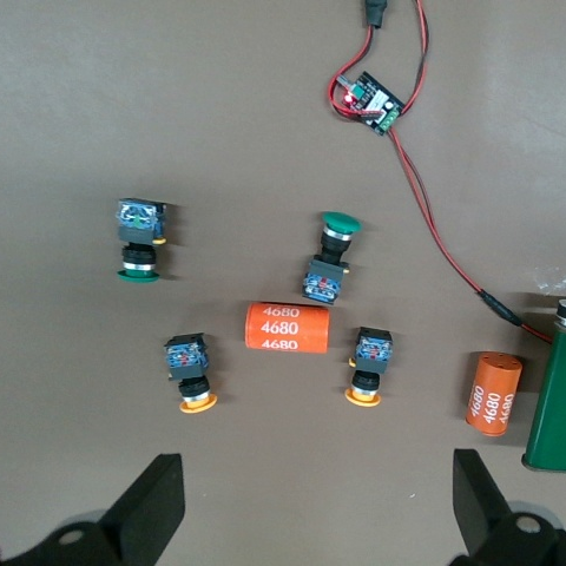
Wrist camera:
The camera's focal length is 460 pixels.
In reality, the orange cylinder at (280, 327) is 4.6 centimeters wide.
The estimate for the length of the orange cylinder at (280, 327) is 8.0 centimeters.
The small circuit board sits 41.6 centimeters from the camera.
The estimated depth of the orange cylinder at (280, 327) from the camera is 44.7 centimeters.
